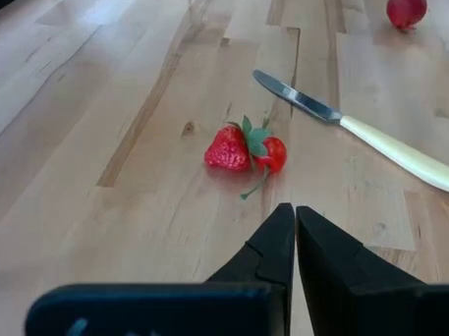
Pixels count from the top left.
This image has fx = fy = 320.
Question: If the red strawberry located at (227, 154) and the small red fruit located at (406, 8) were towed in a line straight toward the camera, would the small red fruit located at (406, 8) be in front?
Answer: No.

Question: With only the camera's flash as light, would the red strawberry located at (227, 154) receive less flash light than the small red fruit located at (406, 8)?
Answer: No.

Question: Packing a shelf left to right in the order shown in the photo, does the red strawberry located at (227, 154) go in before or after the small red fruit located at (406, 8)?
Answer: Before.

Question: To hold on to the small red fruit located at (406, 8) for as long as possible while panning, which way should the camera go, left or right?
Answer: Right.

